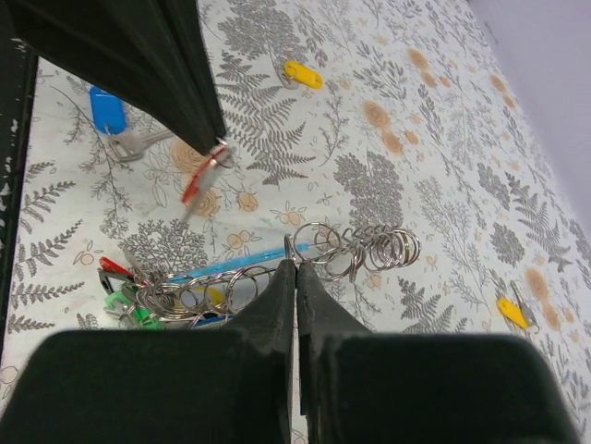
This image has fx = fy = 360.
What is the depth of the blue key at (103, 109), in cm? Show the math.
Real size ≈ 2.2 cm
Edge pixels: (93, 111), (123, 107)
Apparent size = √((123 − 93)² + (111 − 107)²) = 30 px
Depth = focal length × real size ÷ apparent size = 360 × 2.2 ÷ 30 = 26.4 cm
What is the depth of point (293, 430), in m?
0.094
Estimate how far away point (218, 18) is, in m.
0.379
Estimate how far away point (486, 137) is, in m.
0.535
